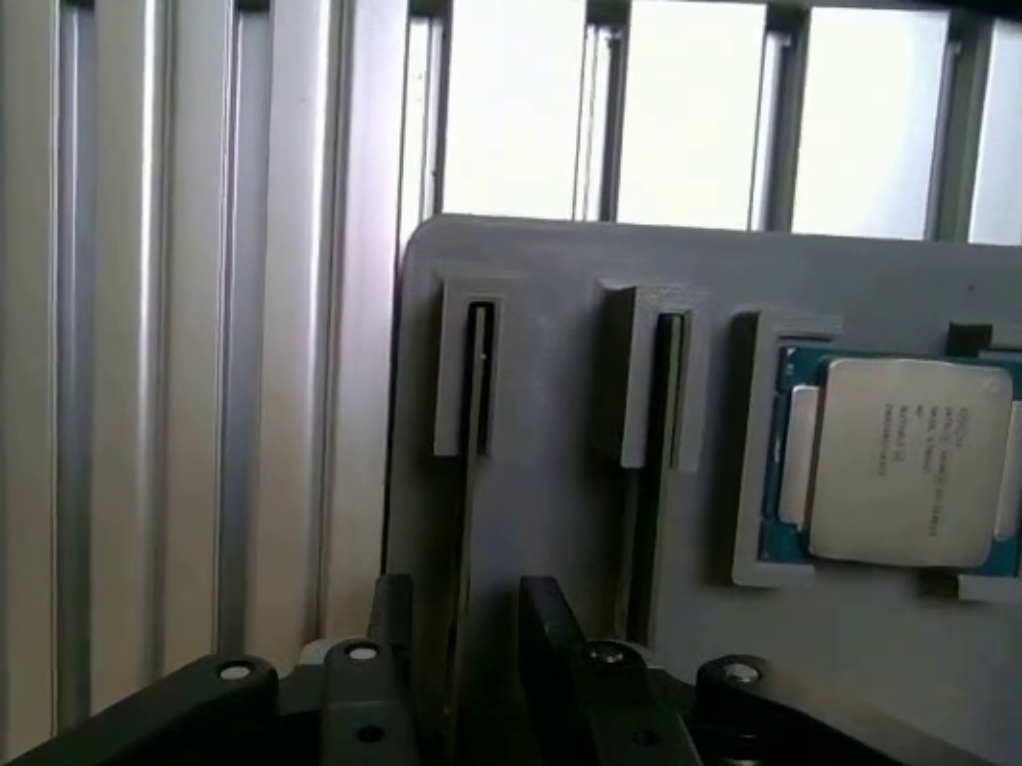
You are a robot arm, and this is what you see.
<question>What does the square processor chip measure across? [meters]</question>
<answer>About 0.039m</answer>
